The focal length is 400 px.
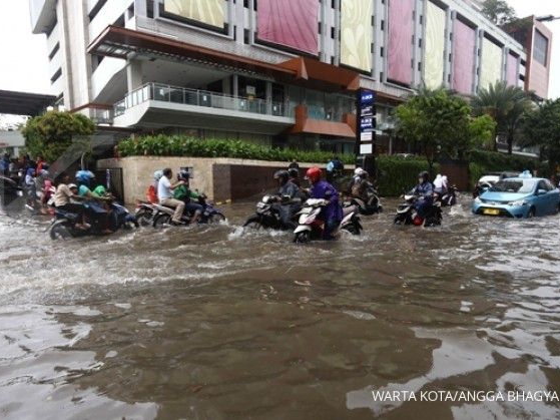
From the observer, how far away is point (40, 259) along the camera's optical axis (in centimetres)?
654

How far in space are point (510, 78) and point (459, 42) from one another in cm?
1694

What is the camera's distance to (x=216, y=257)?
6.62 metres

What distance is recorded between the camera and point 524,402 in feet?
8.00

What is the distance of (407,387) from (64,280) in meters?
4.44

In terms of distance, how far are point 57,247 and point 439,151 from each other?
85.2ft

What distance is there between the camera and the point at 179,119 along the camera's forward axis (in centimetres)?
2316

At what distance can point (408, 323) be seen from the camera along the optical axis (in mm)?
3716

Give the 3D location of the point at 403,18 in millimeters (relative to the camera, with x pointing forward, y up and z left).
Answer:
(40092, 19288, -12436)

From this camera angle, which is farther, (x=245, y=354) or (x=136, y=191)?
(x=136, y=191)

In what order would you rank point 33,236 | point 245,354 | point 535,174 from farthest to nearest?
1. point 535,174
2. point 33,236
3. point 245,354

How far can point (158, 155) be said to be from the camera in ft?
51.6

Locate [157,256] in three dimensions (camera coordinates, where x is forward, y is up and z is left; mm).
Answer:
(6662, -767, 2032)

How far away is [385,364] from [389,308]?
4.14 feet

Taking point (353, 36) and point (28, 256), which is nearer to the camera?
point (28, 256)

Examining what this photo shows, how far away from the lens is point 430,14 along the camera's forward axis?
4271 centimetres

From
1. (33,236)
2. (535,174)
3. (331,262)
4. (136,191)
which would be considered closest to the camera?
(331,262)

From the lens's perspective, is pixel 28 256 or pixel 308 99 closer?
pixel 28 256

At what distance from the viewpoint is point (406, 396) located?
2.51 m

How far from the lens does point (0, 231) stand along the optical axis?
9.81 meters

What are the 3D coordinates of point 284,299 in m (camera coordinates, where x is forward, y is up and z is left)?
(4.42, -0.99, -0.05)

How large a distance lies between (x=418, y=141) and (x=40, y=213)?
22203mm

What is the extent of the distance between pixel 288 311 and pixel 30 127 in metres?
19.3
